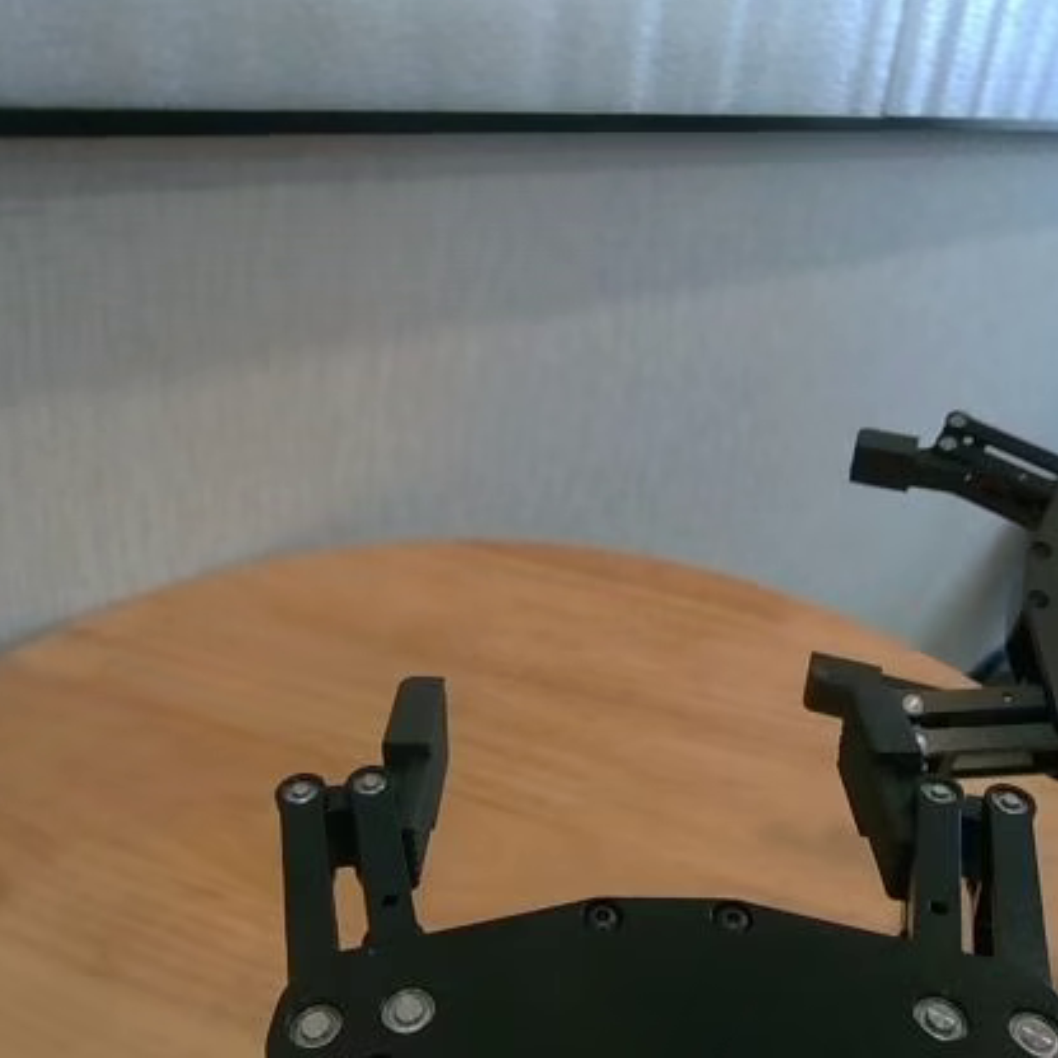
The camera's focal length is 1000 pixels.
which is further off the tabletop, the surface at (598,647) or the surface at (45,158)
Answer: The surface at (45,158)
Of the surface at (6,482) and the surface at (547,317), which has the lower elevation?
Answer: The surface at (6,482)
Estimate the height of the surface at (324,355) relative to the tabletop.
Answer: 11.3 cm
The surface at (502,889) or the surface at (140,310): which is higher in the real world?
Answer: The surface at (140,310)
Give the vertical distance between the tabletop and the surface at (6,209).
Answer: 20.5 cm
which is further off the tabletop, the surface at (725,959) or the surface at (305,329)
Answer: The surface at (725,959)
